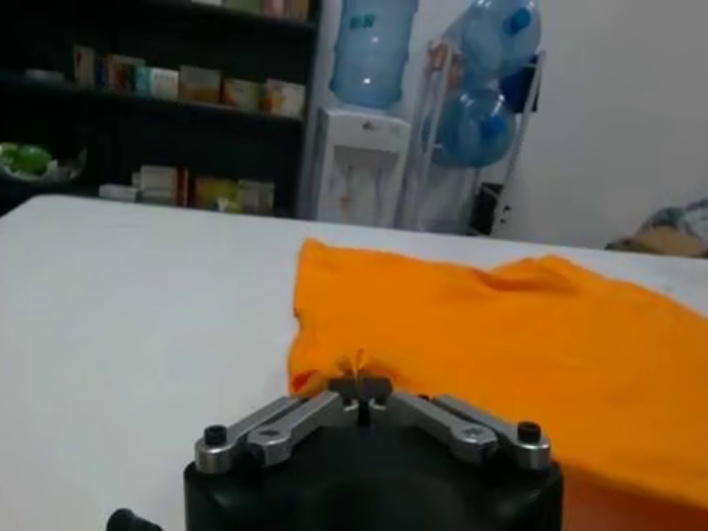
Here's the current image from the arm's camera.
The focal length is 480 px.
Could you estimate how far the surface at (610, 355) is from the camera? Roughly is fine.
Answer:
48 cm
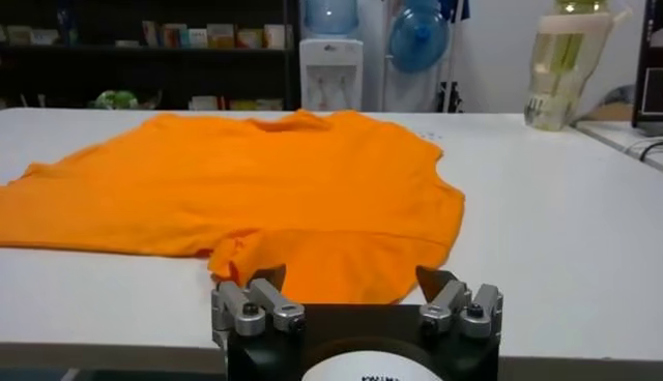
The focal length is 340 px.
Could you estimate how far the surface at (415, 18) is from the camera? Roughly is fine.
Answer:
157 cm
